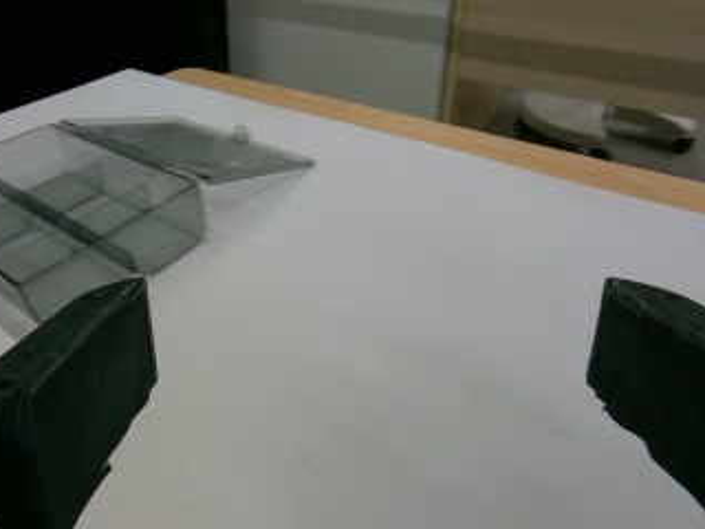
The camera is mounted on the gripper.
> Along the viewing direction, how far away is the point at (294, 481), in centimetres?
20.0 centimeters
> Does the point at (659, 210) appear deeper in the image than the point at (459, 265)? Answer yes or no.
yes
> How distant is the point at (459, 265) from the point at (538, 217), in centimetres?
8.7 centimeters
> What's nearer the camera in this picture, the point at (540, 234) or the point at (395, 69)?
the point at (540, 234)
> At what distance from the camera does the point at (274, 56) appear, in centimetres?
147.1 centimeters
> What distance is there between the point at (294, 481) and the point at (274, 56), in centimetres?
148.7 centimeters
